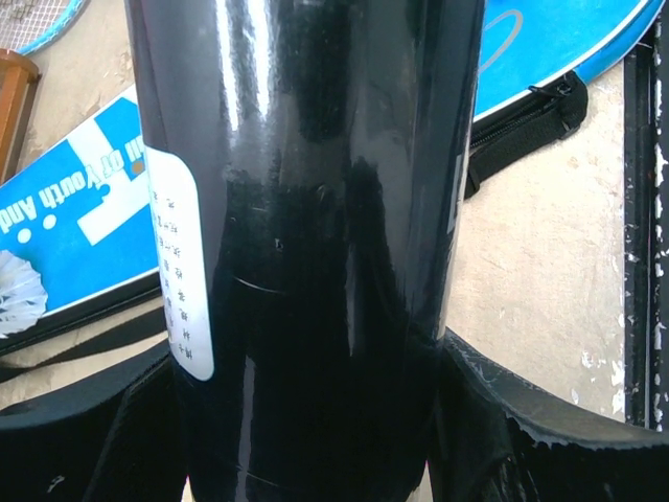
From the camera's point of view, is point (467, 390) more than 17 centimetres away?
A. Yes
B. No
B. No
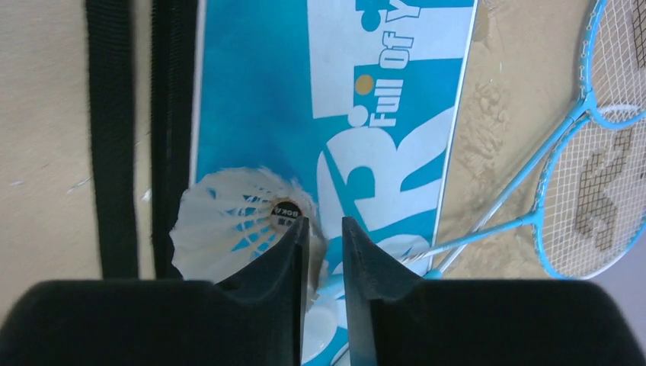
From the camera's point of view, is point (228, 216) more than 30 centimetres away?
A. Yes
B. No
B. No
